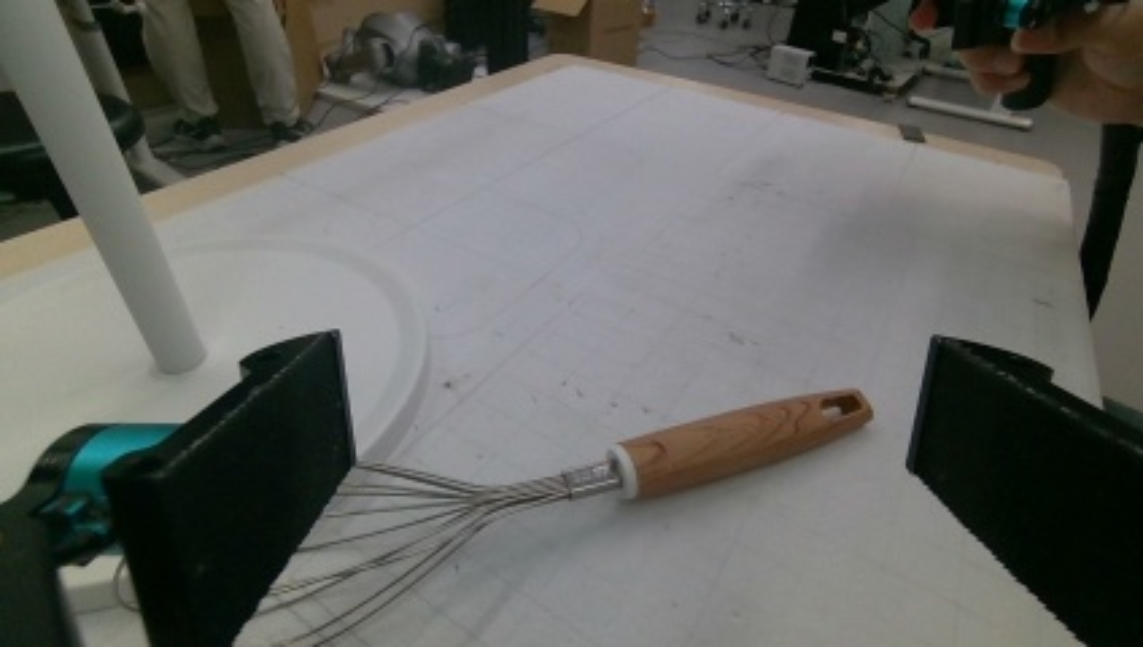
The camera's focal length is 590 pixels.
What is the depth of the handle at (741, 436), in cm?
23.0
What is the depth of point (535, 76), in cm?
68.8
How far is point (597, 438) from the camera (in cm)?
24.6
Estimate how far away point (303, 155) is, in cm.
45.6
